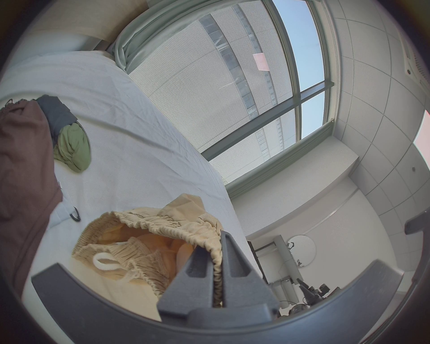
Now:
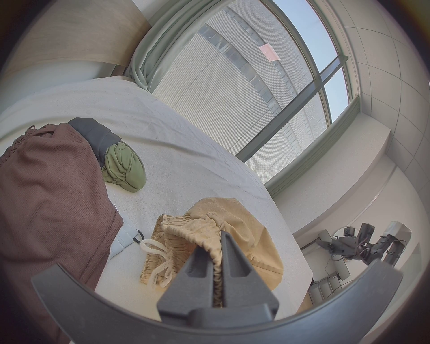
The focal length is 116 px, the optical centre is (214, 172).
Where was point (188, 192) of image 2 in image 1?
[131, 181]
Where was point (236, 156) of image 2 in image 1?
[202, 153]
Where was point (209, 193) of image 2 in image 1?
[155, 185]
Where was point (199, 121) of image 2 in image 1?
[170, 112]
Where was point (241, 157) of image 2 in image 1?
[207, 155]
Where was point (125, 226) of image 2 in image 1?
[64, 202]
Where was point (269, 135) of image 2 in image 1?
[238, 139]
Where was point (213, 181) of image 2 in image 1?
[164, 174]
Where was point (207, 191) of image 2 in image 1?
[153, 183]
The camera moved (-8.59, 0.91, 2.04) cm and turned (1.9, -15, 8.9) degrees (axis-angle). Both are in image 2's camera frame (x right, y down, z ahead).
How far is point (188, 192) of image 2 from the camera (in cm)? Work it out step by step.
In image 1: (131, 181)
Lens distortion: too large to triangulate
Depth by eye ≈ 37.6 cm
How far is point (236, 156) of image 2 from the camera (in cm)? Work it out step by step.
In image 1: (202, 153)
Lens distortion: small
Corrected for the turn = (202, 153) rotated by (-1.9, 15, -8.9) degrees = (230, 157)
Parallax in x = 230 - 236 = -6 px, too small to triangulate
Depth by eye ≈ 160.8 cm
